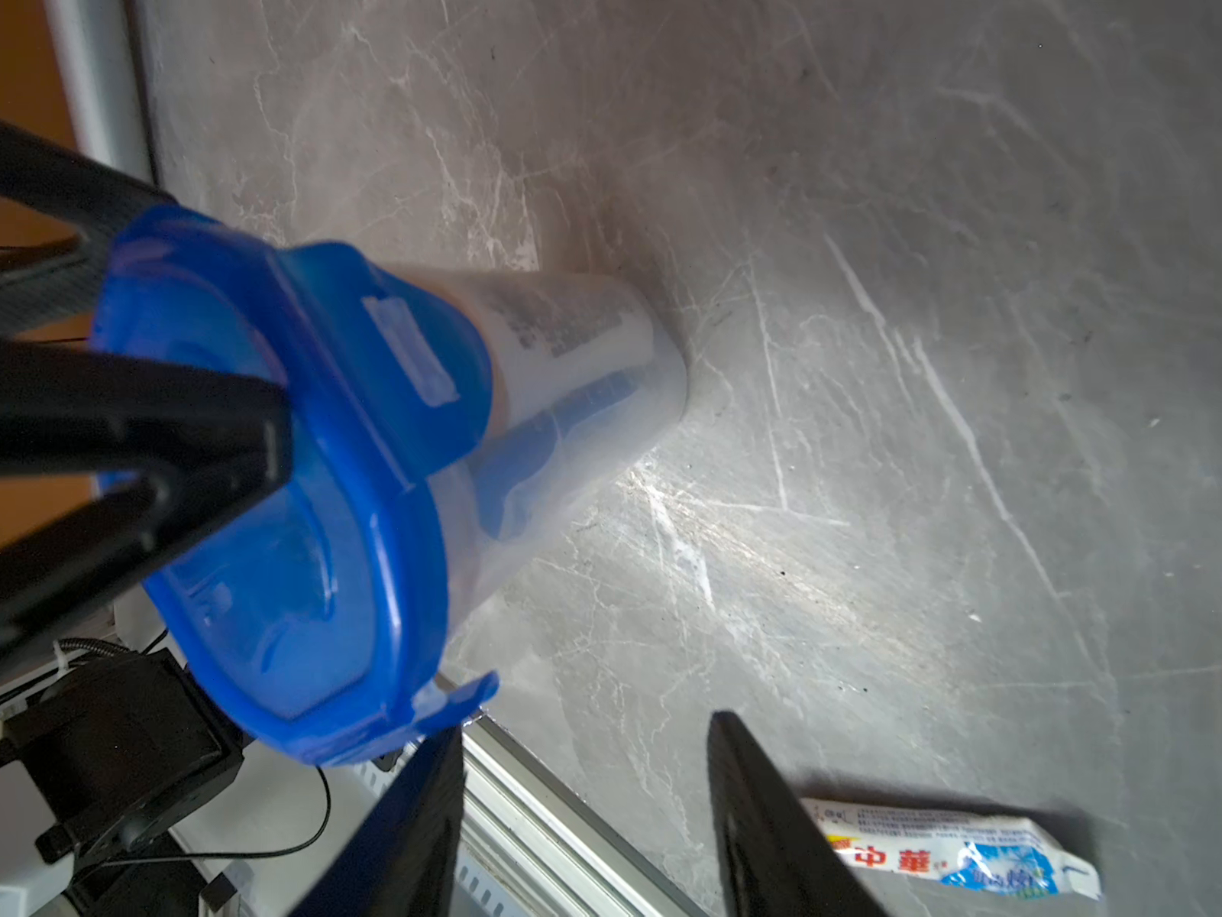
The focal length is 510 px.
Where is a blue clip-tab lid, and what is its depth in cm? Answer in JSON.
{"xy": [218, 313], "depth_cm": 6.9}
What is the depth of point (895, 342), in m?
0.158
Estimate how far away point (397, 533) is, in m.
0.067
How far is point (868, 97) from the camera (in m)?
0.146
